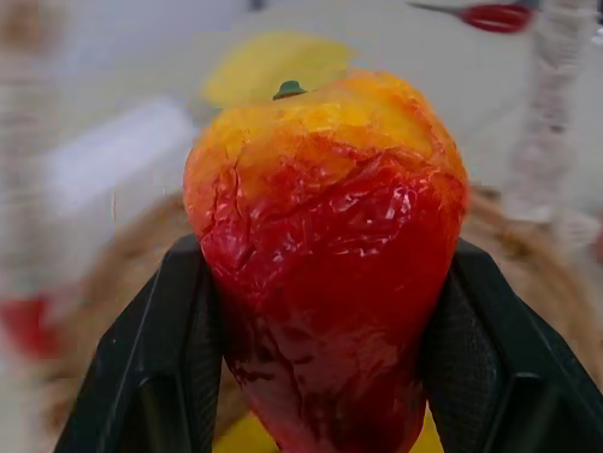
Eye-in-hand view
Seen from the camera, the point at (447, 228) lies at a depth of 0.07 metres.
In camera coordinates, the point at (367, 407) has a depth of 0.08 metres.
Measured from the camera, the point at (388, 160) is 0.07 metres away.
The estimated distance from the point at (367, 407) to the point at (417, 262) is 0.03 metres.
The point at (417, 262) sits 0.07 metres from the camera.
From the look of it, the point at (400, 342) is 0.08 metres from the camera.
Going straight from the point at (400, 342) to the point at (230, 133) covers 0.04 metres.
